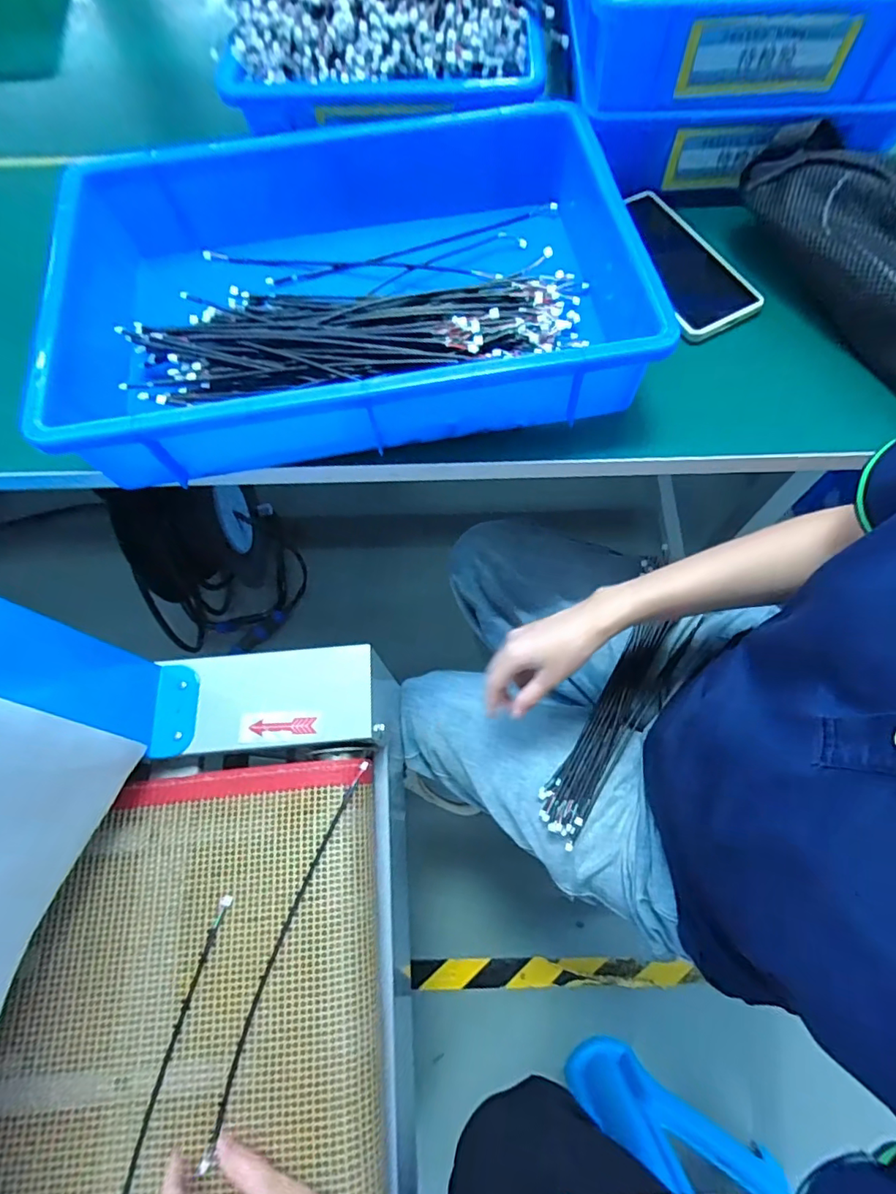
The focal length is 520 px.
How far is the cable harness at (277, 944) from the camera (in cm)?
40.4
